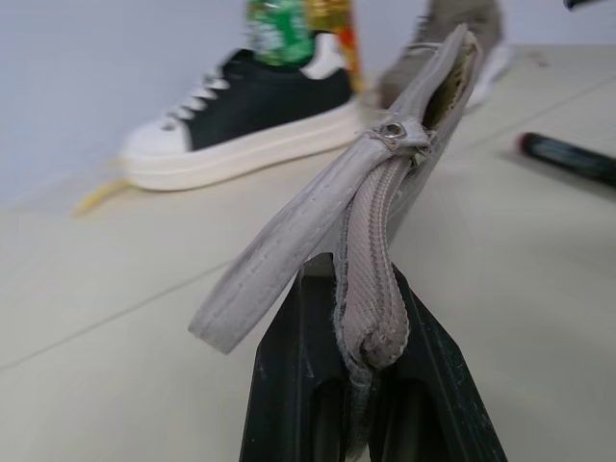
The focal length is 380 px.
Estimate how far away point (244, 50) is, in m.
0.374
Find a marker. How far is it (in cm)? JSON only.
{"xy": [569, 159], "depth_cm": 26.6}
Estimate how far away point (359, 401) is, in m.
0.062
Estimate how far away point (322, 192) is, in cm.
7.7
